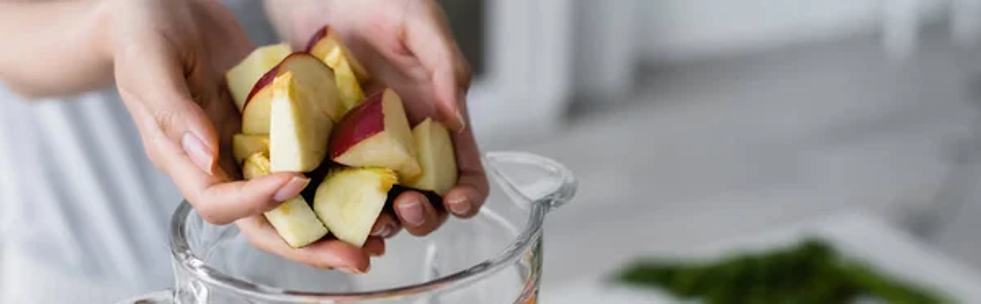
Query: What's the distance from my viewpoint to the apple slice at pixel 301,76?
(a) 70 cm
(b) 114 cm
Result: (a)
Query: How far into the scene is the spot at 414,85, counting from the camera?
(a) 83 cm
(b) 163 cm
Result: (a)
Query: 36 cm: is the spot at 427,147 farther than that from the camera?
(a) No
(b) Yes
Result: (b)
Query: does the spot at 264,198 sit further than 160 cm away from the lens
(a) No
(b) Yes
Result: (a)
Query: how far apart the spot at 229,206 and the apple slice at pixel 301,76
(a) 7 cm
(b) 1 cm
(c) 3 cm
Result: (a)
